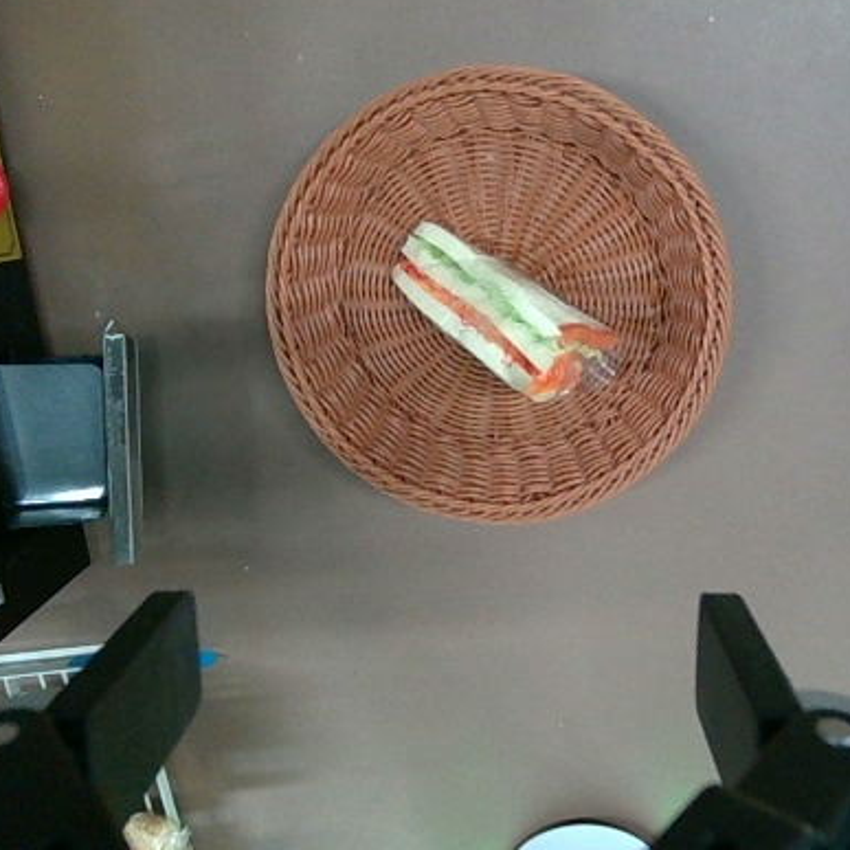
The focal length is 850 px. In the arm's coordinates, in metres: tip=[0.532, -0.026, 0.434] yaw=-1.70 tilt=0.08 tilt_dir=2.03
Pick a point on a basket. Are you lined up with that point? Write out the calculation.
Basket: pixel (528, 163)
Where the gripper would land: (530, 305)
Offset right in the picture ≈ -0.005 m
Offset up in the picture ≈ 0.078 m
Picture right, in the arm's axes = (cos(yaw), sin(yaw)) = (cos(-1.70), sin(-1.70)) = (-0.129, -0.992)
Picture up, in the arm's axes = (-sin(yaw), cos(yaw)) = (0.992, -0.129)
Move = offset right × picture right + offset up × picture up = -0.005 × (-0.129, -0.992) + 0.078 × (0.992, -0.129) = (0.078, -0.005) m
New position = tip + move = (0.532, -0.026) + (0.078, -0.005) = (0.610, -0.031) m
Distance to move = √(0.078² + (-0.005)²) = 0.078 m
Lined up (within 0.02 m)? 0.078 ≥ 0.02, so no
